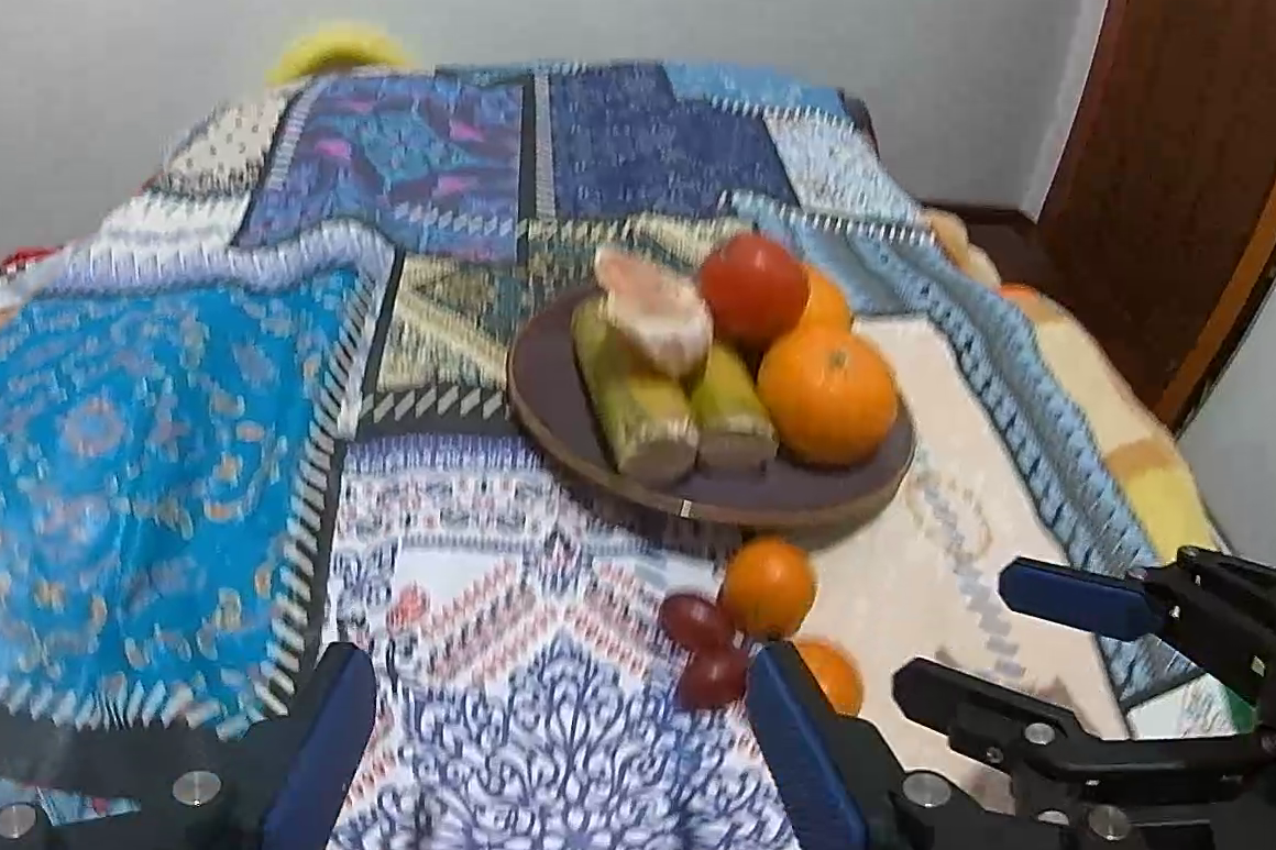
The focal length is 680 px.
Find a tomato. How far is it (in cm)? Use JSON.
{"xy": [756, 288], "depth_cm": 26.7}
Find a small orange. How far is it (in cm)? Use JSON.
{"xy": [768, 586], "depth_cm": 22.3}
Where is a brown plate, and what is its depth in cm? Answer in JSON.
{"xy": [780, 497], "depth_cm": 26.6}
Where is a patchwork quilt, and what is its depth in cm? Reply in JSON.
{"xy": [230, 442], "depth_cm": 27.4}
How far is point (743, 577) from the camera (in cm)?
22.8
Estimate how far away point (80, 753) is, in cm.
18.2
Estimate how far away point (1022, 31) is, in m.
1.275
